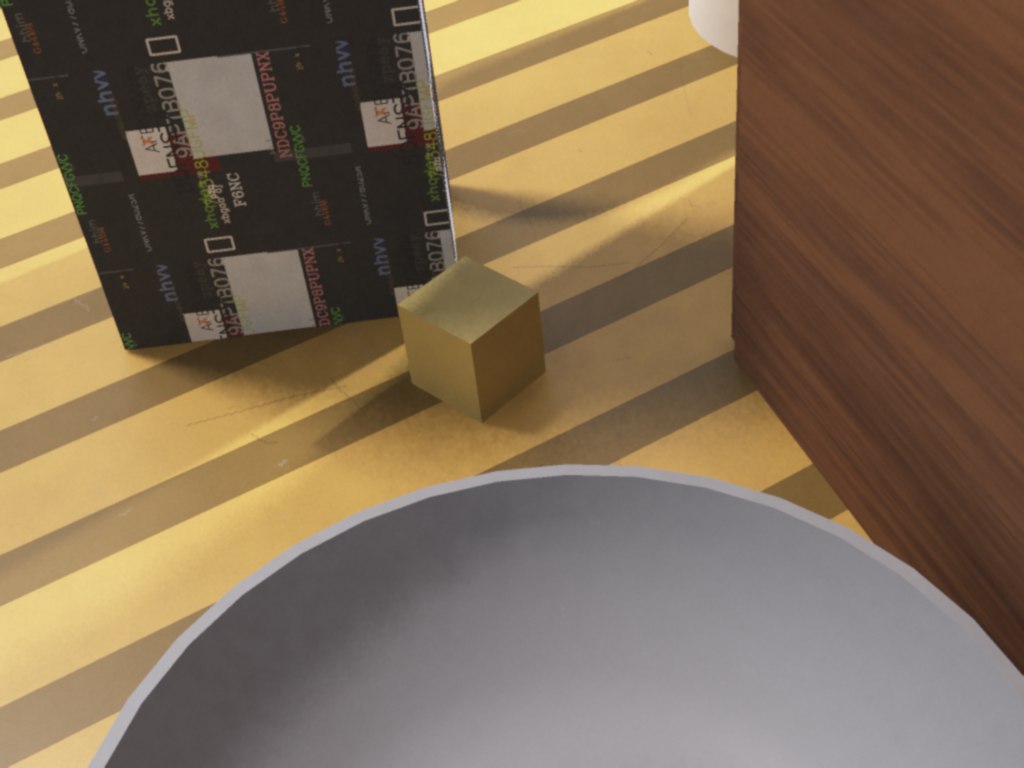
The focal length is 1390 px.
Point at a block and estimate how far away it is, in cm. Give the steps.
Pixel: (473, 338)
Opposite edges: (429, 282), (519, 392)
Span in pixels = sqrt((519 - 429)**2 + (392 - 282)**2) = 142 px
Physical span ~ 3.7 cm
Distance = focal length * physical span / span in pixels = 1390 * 3.7 / 142 = 36.2 cm
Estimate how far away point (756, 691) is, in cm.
27.7
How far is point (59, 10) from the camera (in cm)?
32.4
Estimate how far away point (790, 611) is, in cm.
27.6
